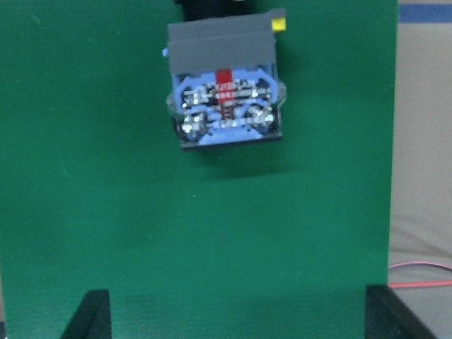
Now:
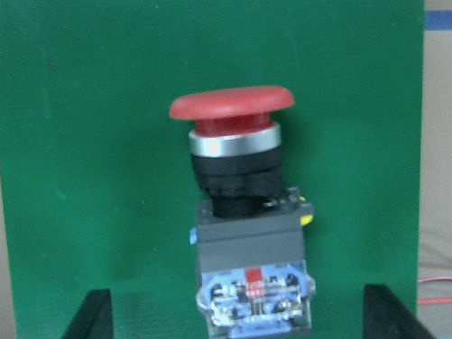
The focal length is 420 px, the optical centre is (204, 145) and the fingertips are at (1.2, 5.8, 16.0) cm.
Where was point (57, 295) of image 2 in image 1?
[49, 281]
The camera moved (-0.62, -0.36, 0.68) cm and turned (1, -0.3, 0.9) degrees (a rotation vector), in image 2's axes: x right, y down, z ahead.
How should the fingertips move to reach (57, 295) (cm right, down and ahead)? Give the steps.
In image 1: (49, 281)
Lens distortion: small
Without the rotation = (49, 281) rotated by (-1, 0.3, -0.9) degrees = (53, 291)
Disparity in x = 53 - 57 = -4 px, too small to triangulate
Depth ≈ 15.0 cm
Right of the camera = (x - centre x) * depth / focal length = (57 - 204) * 15.0 / 420 = -5.2 cm
Down from the camera = (y - centre y) * depth / focal length = (295 - 145) * 15.0 / 420 = 5.4 cm
From the fingertips = (right, down, depth) - fingertips = (-5.2, 5.4, 15.0) - (1.2, 5.8, 16.0) = (-6.4, -0.4, -1.0) cm
Would the fingertips close on that exact spot? no
